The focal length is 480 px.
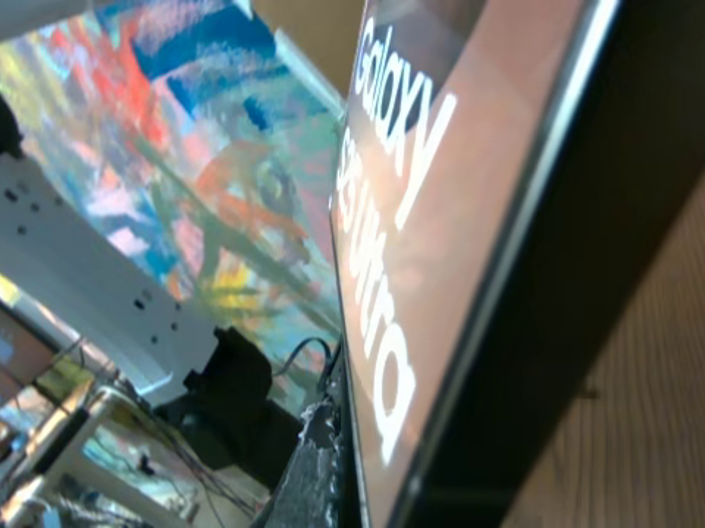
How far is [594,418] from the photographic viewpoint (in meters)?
0.29

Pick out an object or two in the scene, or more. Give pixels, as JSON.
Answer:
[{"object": "phone", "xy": [467, 178]}]

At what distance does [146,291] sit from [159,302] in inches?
0.51

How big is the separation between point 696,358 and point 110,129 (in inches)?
43.35

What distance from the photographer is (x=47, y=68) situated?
3.179 feet

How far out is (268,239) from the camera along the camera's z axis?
1.10 m

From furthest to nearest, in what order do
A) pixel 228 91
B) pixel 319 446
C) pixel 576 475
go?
pixel 228 91, pixel 576 475, pixel 319 446

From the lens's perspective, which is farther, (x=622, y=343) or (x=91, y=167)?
(x=91, y=167)

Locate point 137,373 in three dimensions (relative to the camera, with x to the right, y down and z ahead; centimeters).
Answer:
(-15.5, 7.9, 33.9)

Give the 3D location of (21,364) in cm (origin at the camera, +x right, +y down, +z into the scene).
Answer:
(-123.8, 37.6, 174.8)

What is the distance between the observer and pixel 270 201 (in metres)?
1.02

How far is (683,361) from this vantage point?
27.9 centimetres

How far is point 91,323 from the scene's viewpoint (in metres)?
0.32

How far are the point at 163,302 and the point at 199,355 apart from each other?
0.161 ft

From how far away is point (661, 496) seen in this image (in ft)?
0.78

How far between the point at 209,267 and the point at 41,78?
0.55m

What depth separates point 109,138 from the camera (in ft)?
3.42

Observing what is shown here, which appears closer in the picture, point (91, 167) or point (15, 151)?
point (15, 151)
